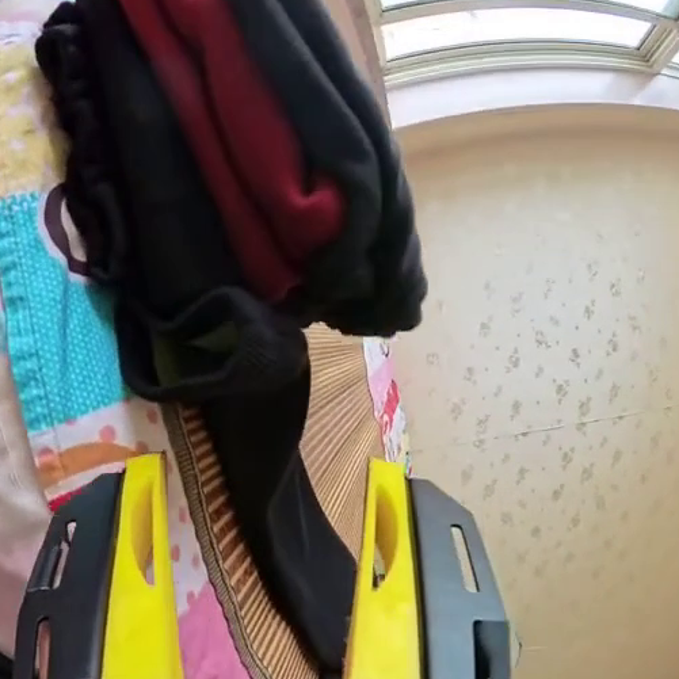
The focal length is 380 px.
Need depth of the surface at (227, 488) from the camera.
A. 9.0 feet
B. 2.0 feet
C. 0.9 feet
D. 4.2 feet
C. 0.9 feet
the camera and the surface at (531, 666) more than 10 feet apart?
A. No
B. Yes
A. No
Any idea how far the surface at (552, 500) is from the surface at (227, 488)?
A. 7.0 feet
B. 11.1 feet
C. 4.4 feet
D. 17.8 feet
A. 7.0 feet
